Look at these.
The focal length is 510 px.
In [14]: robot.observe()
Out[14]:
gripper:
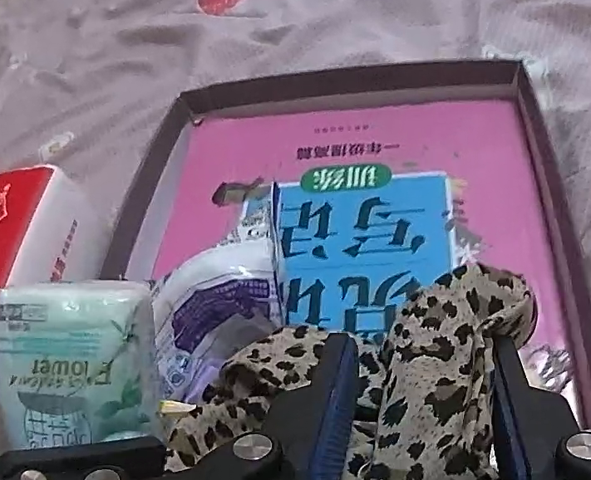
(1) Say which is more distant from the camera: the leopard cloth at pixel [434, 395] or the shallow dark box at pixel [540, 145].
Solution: Checking the leopard cloth at pixel [434, 395] against the shallow dark box at pixel [540, 145], the farther from the camera turns out to be the shallow dark box.
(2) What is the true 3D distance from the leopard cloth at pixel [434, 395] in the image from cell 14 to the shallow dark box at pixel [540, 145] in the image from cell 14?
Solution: Going straight from the leopard cloth at pixel [434, 395] in the image from cell 14 to the shallow dark box at pixel [540, 145] in the image from cell 14 covers 187 mm.
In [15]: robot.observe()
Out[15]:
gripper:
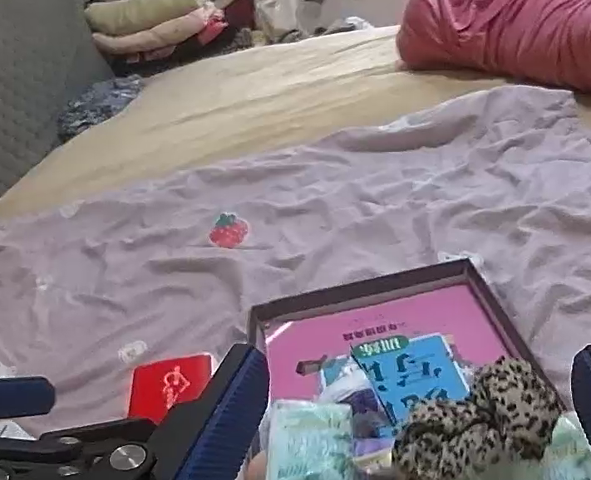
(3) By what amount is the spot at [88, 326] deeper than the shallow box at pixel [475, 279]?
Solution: The spot at [88, 326] is farther from the camera than the shallow box at pixel [475, 279] by 127 mm.
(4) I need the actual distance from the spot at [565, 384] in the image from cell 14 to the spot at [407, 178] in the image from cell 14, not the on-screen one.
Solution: Taking depth into account, the spot at [565, 384] in the image from cell 14 and the spot at [407, 178] in the image from cell 14 are 144 mm apart.
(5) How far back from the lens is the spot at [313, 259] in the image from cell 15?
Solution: The depth of the spot at [313, 259] in the image from cell 15 is 594 mm.
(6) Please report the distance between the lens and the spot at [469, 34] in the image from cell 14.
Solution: The depth of the spot at [469, 34] in the image from cell 14 is 338 mm.
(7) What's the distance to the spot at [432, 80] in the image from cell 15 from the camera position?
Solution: The spot at [432, 80] in the image from cell 15 sits 1133 mm from the camera.
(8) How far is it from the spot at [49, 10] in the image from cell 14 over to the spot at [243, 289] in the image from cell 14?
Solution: The estimated distance from the spot at [243, 289] in the image from cell 14 to the spot at [49, 10] in the image from cell 14 is 665 mm.
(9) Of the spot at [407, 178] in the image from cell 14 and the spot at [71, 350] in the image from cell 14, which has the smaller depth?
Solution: In the depth comparison of the spot at [407, 178] in the image from cell 14 and the spot at [71, 350] in the image from cell 14, the closer one is the spot at [71, 350] in the image from cell 14.
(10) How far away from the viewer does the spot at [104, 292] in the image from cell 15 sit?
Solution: The spot at [104, 292] in the image from cell 15 appears at a camera distance of 658 mm.
